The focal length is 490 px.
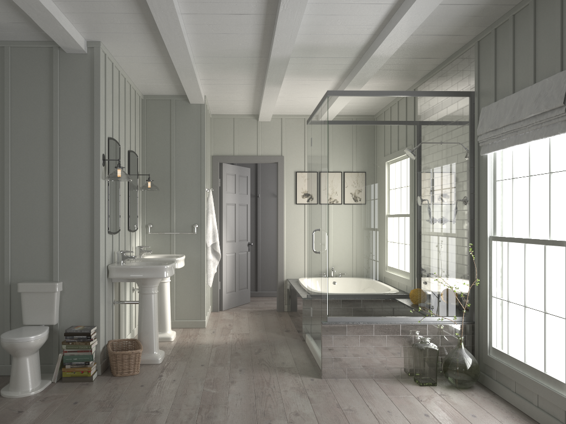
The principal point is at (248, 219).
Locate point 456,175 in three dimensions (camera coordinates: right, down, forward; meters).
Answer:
(1.72, -0.37, 4.04)

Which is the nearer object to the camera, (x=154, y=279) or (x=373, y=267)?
(x=373, y=267)

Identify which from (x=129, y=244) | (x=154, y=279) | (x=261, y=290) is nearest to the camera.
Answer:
(x=154, y=279)

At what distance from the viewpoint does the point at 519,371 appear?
3.35 m

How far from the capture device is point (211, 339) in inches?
209

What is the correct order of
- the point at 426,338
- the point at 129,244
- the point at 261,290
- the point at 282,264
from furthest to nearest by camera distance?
the point at 261,290 → the point at 282,264 → the point at 129,244 → the point at 426,338

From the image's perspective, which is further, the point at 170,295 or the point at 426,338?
the point at 170,295

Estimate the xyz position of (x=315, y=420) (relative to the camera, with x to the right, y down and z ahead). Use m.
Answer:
(0.43, 1.30, 3.16)

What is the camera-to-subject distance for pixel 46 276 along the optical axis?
13.3 feet

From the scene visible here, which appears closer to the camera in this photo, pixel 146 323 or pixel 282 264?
pixel 146 323

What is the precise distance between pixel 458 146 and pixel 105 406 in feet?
11.1

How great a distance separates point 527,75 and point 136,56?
3.15m

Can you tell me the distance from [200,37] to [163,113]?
1992 millimetres

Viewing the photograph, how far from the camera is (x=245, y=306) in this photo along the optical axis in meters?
7.28

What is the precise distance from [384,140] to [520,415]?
221cm

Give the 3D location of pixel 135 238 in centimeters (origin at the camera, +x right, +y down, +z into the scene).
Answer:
(-126, 21, 544)

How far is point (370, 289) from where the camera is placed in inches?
158

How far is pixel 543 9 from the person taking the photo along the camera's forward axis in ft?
10.2

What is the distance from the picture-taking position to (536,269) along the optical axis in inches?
125

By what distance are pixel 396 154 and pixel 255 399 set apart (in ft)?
7.34

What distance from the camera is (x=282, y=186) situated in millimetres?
6869

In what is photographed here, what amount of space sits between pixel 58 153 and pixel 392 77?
3.38 metres

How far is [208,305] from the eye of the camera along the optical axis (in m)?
6.38
